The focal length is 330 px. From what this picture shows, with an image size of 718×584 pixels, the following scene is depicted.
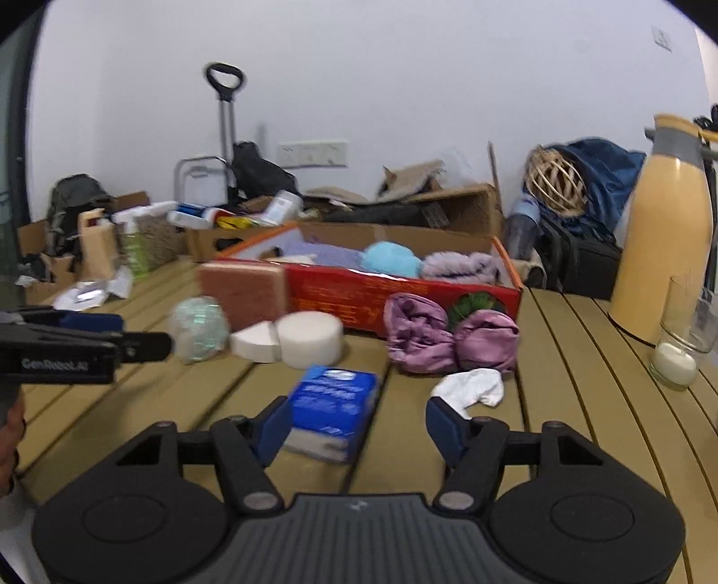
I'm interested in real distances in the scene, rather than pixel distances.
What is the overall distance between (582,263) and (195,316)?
714mm

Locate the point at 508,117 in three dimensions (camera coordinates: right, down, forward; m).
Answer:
(0.448, -0.628, 0.794)

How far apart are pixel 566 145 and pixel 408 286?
0.804 meters

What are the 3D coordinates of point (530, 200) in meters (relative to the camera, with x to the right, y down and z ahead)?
(0.361, -0.265, 0.609)

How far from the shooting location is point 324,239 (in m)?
0.531

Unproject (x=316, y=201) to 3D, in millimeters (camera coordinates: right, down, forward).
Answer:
(-103, -289, 741)

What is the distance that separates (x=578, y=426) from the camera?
21.2 centimetres

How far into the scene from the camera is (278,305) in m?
0.315

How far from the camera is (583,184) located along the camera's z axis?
67.2 centimetres

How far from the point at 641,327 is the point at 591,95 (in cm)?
88.0

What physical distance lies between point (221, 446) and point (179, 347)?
0.791 ft

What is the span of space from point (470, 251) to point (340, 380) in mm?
336

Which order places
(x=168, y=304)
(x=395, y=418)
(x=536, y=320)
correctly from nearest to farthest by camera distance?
(x=395, y=418)
(x=536, y=320)
(x=168, y=304)

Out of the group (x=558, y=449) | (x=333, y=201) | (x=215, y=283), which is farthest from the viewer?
(x=333, y=201)

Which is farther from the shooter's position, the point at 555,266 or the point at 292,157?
the point at 292,157

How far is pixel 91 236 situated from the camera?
0.470 metres

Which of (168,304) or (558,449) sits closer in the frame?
(558,449)

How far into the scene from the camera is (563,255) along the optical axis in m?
0.454

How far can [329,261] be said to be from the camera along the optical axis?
1.524 ft

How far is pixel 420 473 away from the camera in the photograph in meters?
0.188

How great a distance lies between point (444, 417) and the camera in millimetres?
105

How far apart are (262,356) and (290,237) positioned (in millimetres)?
272

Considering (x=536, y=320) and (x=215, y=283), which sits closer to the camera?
(x=215, y=283)
